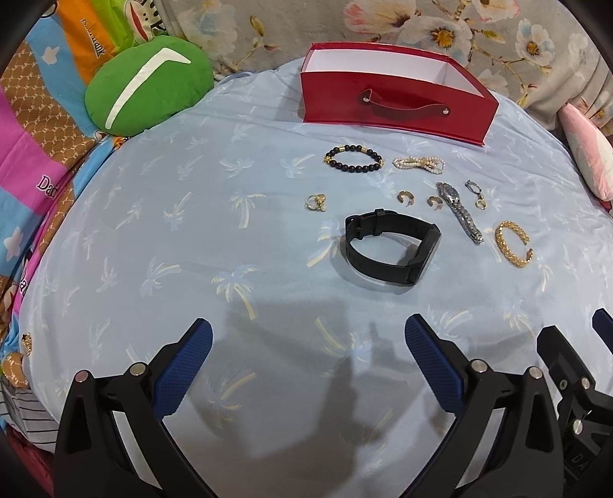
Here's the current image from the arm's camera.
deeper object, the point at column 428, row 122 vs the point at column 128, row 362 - The point at column 428, row 122
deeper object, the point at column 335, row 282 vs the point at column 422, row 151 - The point at column 422, row 151
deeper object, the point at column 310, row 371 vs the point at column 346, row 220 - The point at column 346, row 220
